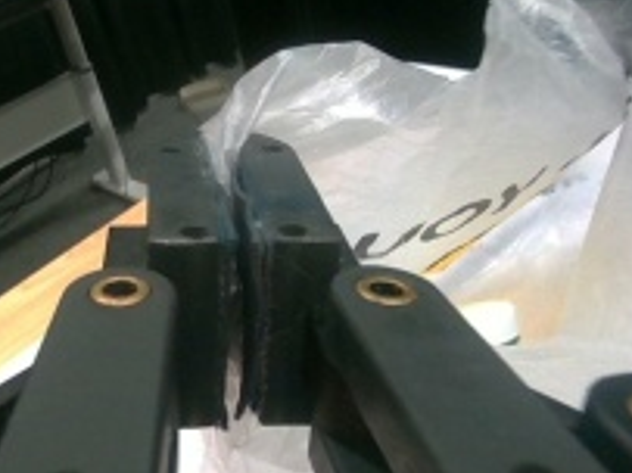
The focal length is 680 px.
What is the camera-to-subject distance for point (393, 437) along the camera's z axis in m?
0.067

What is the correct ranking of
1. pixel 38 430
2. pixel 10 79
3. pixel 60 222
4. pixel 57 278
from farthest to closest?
pixel 60 222, pixel 10 79, pixel 57 278, pixel 38 430

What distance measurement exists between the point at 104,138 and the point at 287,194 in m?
1.795

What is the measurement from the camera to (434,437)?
61 mm

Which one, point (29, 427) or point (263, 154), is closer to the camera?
point (29, 427)

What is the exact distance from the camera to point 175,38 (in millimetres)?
2266

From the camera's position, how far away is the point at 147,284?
0.078 m

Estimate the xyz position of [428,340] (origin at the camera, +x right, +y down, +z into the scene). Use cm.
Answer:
(1.1, 1.1, 7.4)

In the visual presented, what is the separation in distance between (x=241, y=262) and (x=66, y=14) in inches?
67.58

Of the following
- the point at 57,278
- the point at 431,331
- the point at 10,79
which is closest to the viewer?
the point at 431,331

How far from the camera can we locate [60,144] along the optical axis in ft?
6.206

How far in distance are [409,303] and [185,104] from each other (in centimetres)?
225.1

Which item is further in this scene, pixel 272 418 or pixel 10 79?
pixel 10 79

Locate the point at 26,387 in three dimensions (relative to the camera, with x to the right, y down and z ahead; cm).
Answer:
(-2.7, 1.4, 6.0)

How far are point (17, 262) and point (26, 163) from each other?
1.050 ft

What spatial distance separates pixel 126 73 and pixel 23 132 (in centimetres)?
57.2

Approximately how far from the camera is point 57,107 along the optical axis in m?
1.720

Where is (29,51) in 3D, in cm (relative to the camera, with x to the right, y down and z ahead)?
(-74.9, -49.0, 166.9)

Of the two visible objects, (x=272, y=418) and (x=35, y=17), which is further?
(x=35, y=17)

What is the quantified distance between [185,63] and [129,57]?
0.236 meters

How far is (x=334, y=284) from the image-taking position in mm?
83

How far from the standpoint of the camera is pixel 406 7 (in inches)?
57.67

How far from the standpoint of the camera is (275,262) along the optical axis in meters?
0.087
